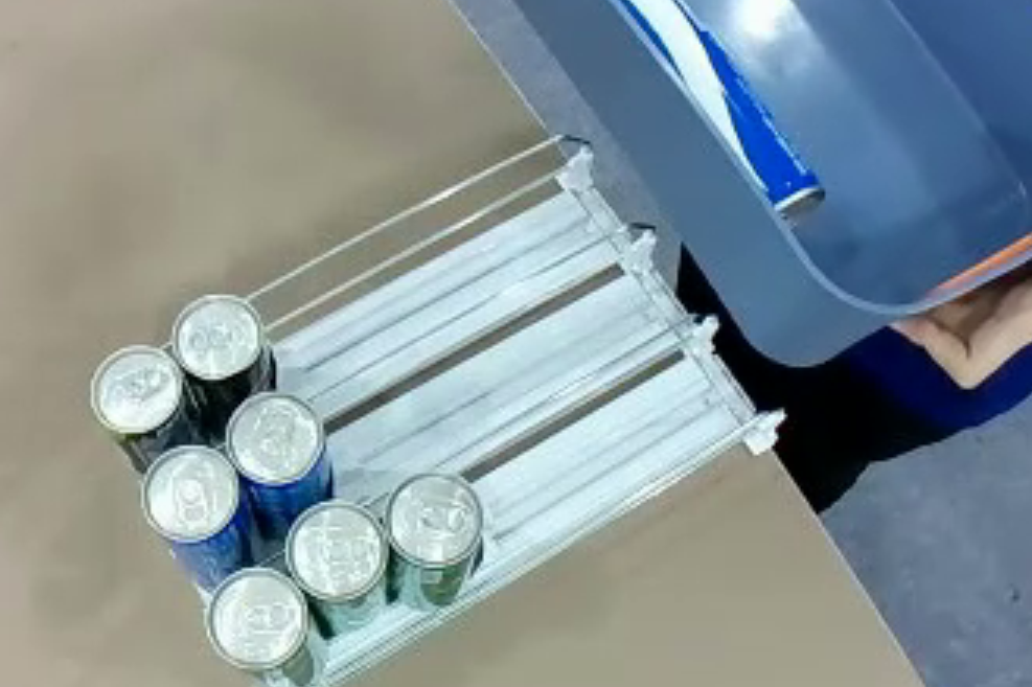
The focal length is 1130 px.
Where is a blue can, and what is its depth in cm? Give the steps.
Pixel: (192, 494)
Edges: (165, 539), (236, 487)
Span in pixels = √((236 - 165)² + (539 - 487)²) = 88 px
Physical span ≈ 4.6 cm
Distance from the camera = focal length · physical span / span in pixels = 1130 · 4.6 / 88 = 59.1 cm
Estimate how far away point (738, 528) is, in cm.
73.2
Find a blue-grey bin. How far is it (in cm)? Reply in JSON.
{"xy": [908, 61], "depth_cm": 53.1}
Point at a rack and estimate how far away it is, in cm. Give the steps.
Pixel: (497, 337)
Edges: (329, 251), (526, 572)
Span in pixels = √((526 - 329)² + (572 - 251)²) = 377 px
Physical span ≈ 26.0 cm
Distance from the camera = focal length · physical span / span in pixels = 1130 · 26.0 / 377 = 77.9 cm
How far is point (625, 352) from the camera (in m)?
0.760
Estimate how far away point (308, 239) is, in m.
0.781
